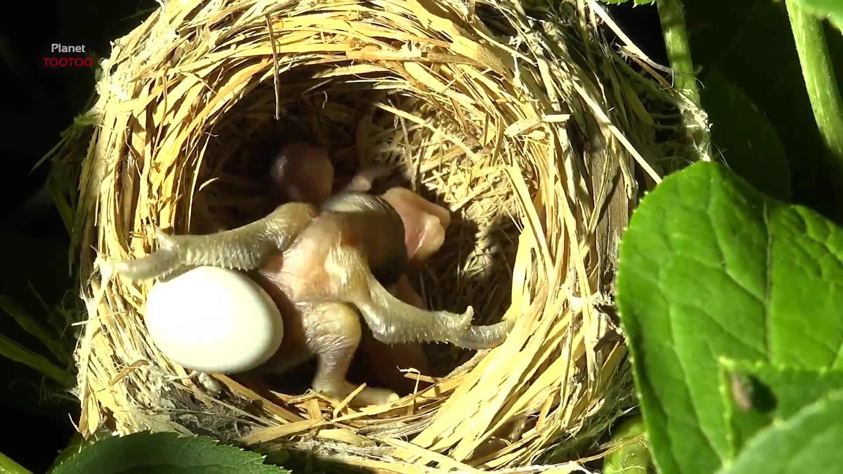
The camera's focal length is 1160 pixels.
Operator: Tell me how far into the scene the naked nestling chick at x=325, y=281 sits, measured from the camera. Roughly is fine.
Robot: approximately 14cm
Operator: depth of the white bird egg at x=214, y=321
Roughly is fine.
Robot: approximately 13cm
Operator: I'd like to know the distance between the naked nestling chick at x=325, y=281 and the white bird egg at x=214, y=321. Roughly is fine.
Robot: approximately 2cm
